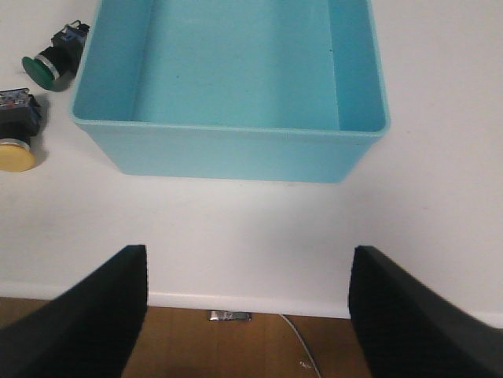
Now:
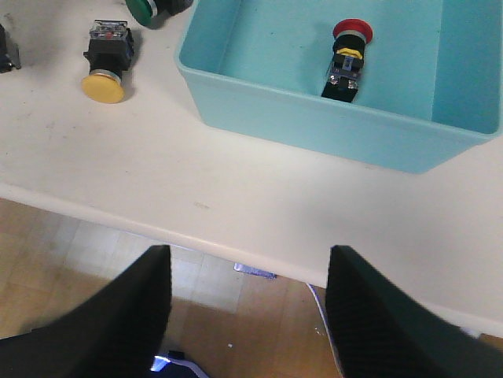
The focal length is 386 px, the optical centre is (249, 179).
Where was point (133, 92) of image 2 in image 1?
[45, 156]
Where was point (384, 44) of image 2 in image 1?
[285, 69]
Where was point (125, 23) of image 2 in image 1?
[26, 90]
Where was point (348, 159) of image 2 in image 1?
[271, 180]
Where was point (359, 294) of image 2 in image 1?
on the gripper
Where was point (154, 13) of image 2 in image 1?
[56, 76]
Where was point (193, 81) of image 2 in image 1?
[95, 132]
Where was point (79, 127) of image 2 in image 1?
out of view
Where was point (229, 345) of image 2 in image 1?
out of view
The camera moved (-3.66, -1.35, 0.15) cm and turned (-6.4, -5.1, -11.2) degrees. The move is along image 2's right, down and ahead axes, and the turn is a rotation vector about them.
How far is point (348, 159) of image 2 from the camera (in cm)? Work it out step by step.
Same point in image 1: (271, 180)
Lens distortion: small
With the camera's turn undone = (271, 180) rotated by (6.4, 5.1, 11.2) degrees = (309, 144)
Shift in x = 309 - 348 = -39 px
Pixels from centre = 309 - 249 = 60 px
Depth = (focal length · move right - pixels from centre · move ahead) / shift = (386 · (-3.66) - 60 · 0.15) / (-39) = (-1412.76 - 9) / (-39) = -1421.76 / (-39) = 36.5 cm
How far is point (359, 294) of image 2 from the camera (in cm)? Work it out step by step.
Same point in image 1: it moves with the camera, so can't triangulate
Estimated depth ≈ 8.9 cm
